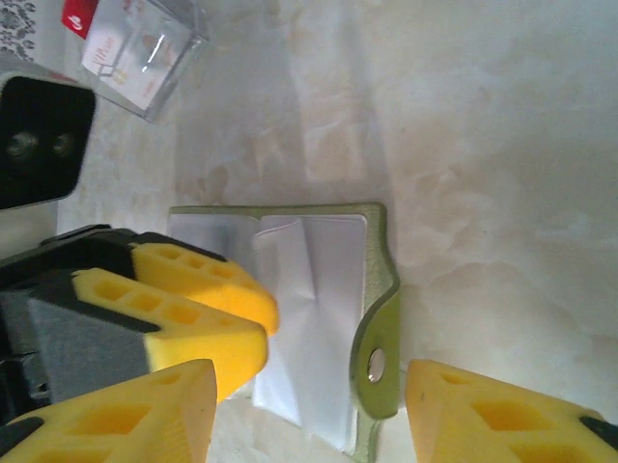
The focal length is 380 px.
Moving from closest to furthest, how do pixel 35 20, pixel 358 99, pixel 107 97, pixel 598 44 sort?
1. pixel 598 44
2. pixel 358 99
3. pixel 107 97
4. pixel 35 20

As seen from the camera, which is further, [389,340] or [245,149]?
[245,149]

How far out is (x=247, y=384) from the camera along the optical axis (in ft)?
0.696

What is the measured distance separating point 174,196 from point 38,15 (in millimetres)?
593

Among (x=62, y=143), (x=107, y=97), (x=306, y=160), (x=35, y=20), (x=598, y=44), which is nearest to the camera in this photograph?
(x=598, y=44)

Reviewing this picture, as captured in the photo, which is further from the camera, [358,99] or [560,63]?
[358,99]

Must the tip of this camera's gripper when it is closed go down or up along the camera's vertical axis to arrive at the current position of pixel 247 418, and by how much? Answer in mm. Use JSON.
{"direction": "down", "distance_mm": 68}

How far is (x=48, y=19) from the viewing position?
0.640 meters

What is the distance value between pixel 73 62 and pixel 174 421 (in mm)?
654

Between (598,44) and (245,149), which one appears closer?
(598,44)

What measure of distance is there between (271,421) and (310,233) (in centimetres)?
10.1

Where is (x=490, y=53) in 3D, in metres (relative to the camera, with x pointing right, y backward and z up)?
(0.058, -0.120, 0.058)

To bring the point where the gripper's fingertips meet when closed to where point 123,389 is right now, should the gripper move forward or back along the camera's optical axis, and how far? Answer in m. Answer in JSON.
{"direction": "back", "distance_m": 0.019}

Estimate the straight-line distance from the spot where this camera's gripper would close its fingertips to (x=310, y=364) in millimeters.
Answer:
84

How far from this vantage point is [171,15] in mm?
245

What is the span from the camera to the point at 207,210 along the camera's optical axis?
241 mm

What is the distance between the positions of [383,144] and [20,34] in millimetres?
747

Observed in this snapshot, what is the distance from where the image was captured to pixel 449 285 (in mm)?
128

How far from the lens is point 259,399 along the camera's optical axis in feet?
0.650

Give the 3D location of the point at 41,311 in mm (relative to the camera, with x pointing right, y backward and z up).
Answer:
(-75, -105, -21)

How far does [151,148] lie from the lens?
32.7cm

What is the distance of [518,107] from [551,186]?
2.6 centimetres

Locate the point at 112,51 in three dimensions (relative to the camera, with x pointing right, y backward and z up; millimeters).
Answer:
(-143, -274, 134)

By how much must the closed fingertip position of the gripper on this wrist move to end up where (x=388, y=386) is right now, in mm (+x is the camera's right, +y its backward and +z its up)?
(28, -42, -18)

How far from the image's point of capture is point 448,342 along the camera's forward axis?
0.421 feet

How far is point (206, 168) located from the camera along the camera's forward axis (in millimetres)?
254

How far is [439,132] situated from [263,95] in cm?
11.2
